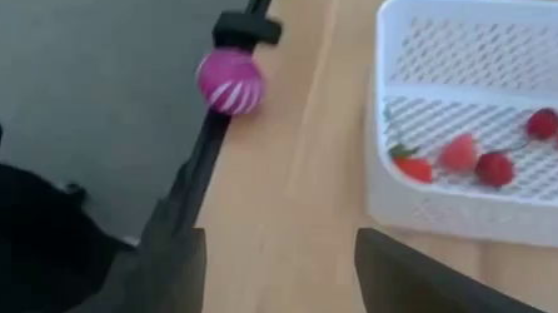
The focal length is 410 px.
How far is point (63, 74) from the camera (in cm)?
143.3
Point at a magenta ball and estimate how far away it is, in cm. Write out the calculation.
Pixel: (230, 80)
Edge pixels: (213, 51), (247, 112)
Span in pixels = √((247 - 213)² + (112 - 51)²) = 70 px
Actual span ≈ 5.5 cm
Distance from the camera = focal length · actual span / span in pixels = 410 · 5.5 / 70 = 32.2 cm
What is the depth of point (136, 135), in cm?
130.2
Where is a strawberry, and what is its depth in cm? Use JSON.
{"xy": [494, 164], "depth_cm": 28.1}
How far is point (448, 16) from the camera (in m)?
0.28
